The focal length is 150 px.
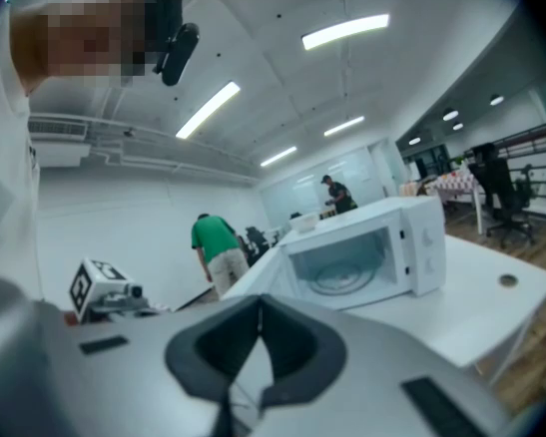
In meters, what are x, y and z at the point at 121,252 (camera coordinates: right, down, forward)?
(-2.471, 0.560, 1.731)

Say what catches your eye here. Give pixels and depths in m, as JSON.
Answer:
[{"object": "open microwave", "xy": [366, 250], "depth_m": 0.559}]

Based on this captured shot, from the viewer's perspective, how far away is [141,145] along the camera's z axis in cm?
216.3

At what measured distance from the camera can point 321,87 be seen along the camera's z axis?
3163 millimetres

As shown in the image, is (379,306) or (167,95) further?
(167,95)

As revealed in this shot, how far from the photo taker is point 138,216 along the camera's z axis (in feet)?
7.132

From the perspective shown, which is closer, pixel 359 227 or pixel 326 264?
pixel 359 227

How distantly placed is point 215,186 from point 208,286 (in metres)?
2.853

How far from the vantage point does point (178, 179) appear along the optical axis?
320.4 cm

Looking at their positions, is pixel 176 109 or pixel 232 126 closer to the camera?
pixel 176 109

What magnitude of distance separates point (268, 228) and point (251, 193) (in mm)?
1569

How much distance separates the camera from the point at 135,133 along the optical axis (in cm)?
145.7

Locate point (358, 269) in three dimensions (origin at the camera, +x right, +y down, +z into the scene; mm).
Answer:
(329, 193, 520)

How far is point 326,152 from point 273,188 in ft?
7.873

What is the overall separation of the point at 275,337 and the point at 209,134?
15.052 ft

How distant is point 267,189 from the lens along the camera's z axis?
602.4 centimetres

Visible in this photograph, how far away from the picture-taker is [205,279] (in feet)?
9.793

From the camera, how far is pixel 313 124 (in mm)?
4630
